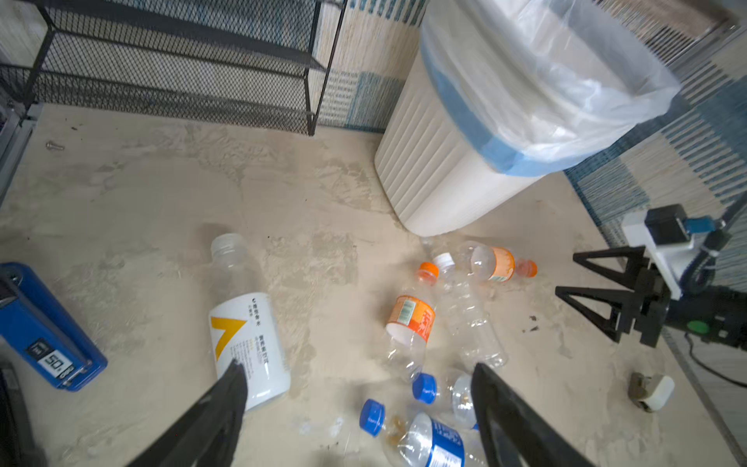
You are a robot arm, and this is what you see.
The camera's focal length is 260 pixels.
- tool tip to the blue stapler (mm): 312
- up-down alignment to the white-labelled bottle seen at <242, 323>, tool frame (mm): 114 down
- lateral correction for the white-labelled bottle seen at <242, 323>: left
